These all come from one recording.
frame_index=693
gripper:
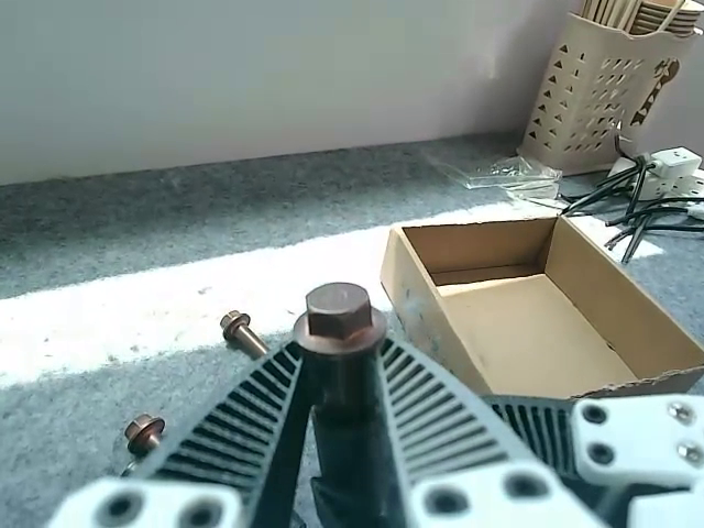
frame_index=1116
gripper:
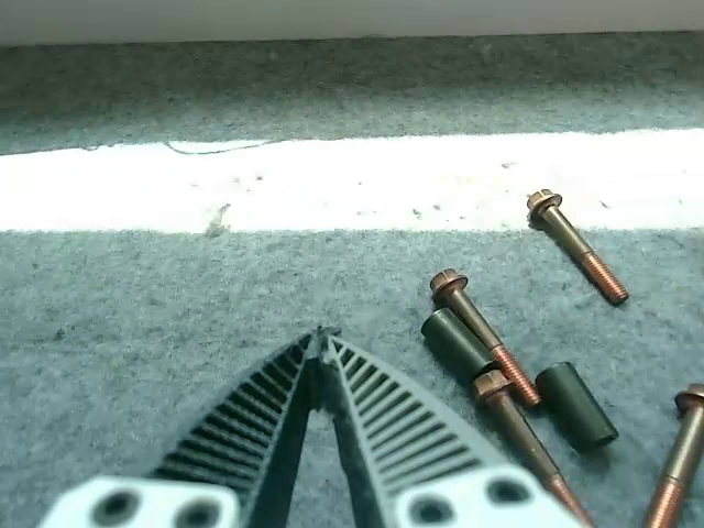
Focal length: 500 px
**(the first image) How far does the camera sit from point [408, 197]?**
around 19.0 inches

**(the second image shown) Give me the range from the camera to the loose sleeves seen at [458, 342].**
around 8.7 inches

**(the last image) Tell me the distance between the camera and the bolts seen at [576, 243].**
around 10.4 inches

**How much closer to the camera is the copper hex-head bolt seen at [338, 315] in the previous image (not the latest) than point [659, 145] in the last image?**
8.7 inches

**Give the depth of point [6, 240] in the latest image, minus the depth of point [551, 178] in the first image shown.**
-9.2 inches

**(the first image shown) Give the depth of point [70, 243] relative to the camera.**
around 14.3 inches

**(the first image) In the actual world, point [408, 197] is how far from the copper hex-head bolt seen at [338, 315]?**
around 15.1 inches

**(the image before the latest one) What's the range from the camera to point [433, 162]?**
around 21.6 inches

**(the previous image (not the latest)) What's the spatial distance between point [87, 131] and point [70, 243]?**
around 4.3 inches

